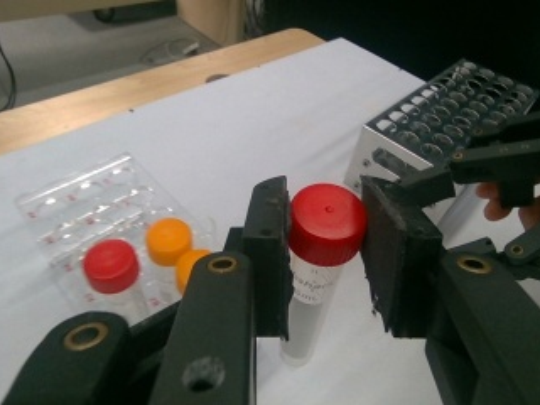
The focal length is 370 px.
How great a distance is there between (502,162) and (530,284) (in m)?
0.187

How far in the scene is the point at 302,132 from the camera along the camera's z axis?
435 millimetres

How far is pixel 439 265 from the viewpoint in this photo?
0.072m

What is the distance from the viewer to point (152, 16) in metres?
2.212

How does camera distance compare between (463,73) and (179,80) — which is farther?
(179,80)

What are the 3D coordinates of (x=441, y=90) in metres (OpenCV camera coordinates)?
(0.190, -0.124, 0.394)

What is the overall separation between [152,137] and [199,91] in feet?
0.349

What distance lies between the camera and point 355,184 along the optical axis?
0.374m

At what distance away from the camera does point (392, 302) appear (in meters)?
0.079

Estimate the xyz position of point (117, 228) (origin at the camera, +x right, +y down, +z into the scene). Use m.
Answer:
(-0.094, 0.016, 0.230)

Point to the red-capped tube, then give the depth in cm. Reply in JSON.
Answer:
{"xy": [318, 260], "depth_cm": 9.2}

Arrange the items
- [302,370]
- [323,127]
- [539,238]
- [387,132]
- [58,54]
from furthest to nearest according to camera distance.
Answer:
[58,54] > [323,127] > [387,132] > [302,370] > [539,238]

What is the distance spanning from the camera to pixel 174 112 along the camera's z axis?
43.4 cm

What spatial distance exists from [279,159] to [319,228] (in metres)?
0.312

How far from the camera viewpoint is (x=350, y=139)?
17.21 inches

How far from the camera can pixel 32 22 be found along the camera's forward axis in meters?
1.979

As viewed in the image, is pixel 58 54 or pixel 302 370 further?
pixel 58 54

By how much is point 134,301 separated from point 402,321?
0.125 metres
